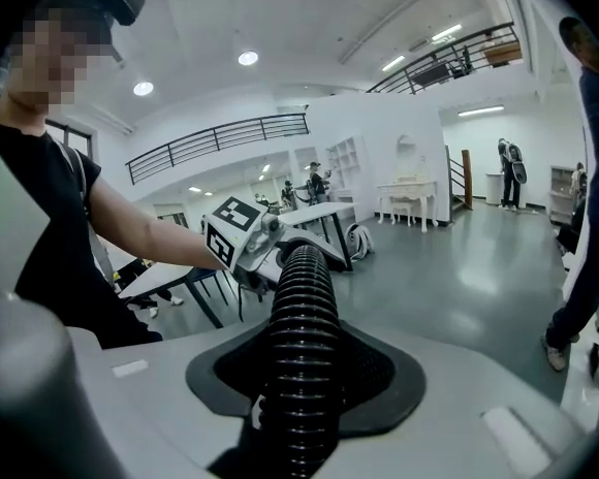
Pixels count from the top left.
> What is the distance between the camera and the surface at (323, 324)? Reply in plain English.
The range from the camera to the surface at (323, 324) is 8 cm.
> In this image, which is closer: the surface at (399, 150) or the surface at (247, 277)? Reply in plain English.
Out of the surface at (399, 150) and the surface at (247, 277), closest to the camera is the surface at (247, 277).
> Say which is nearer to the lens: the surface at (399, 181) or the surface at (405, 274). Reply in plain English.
Of the surface at (399, 181) and the surface at (405, 274), the one in front from the camera's view is the surface at (405, 274).
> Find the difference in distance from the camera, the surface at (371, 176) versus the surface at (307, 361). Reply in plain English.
From the viewpoint, the surface at (371, 176) is farther than the surface at (307, 361) by approximately 302 cm.
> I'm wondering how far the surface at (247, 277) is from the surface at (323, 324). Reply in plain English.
The estimated distance from the surface at (247, 277) to the surface at (323, 324) is 16 cm.
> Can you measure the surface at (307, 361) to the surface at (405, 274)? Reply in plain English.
Between the surface at (307, 361) and the surface at (405, 274), the distance is 171 cm.
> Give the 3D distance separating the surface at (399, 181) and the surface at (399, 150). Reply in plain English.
A string stretched from the surface at (399, 181) to the surface at (399, 150) would measure 58 cm.
